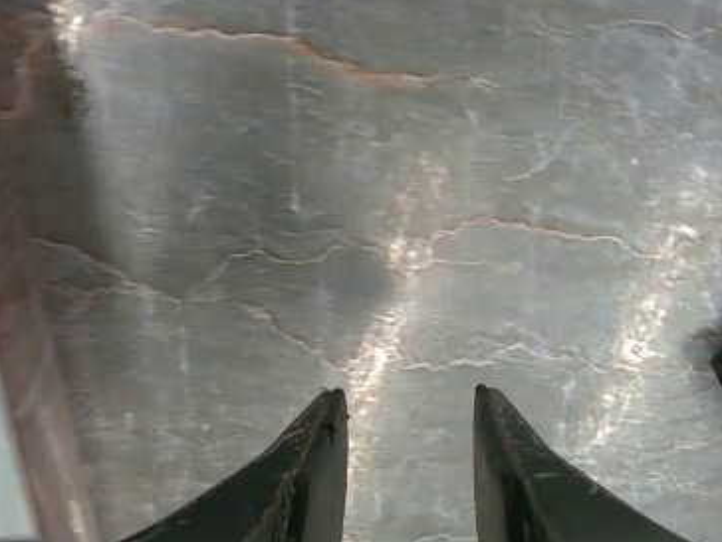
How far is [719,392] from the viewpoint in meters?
0.210

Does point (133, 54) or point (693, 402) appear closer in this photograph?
point (133, 54)

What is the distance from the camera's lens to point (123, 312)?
0.566ft

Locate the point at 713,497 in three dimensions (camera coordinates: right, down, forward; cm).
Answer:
(10.5, 6.7, 22.0)

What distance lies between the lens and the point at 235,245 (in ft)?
0.568

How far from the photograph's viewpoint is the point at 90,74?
15.9 cm

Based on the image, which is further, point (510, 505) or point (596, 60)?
point (596, 60)

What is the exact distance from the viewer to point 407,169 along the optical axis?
176 millimetres

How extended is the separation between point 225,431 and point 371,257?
5.4cm

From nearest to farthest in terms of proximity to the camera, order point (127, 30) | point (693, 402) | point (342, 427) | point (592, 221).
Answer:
point (342, 427) → point (127, 30) → point (592, 221) → point (693, 402)

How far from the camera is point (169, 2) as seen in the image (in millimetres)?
158

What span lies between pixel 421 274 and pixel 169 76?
0.070 metres

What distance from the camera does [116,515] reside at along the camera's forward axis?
18.5 cm

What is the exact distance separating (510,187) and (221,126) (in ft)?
0.219

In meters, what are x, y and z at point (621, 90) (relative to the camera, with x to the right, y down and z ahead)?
(0.061, -0.042, 0.181)

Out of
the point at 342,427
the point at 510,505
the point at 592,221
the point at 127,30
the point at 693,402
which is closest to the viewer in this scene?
the point at 510,505

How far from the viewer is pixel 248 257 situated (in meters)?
0.174

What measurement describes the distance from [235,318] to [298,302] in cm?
1.5

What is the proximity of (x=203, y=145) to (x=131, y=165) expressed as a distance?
0.049 feet

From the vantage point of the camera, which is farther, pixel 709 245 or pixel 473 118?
pixel 709 245

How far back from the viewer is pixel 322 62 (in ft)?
0.545

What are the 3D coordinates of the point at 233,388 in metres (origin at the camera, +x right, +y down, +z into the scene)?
(-0.029, 0.027, 0.182)

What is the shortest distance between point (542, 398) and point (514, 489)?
109 mm
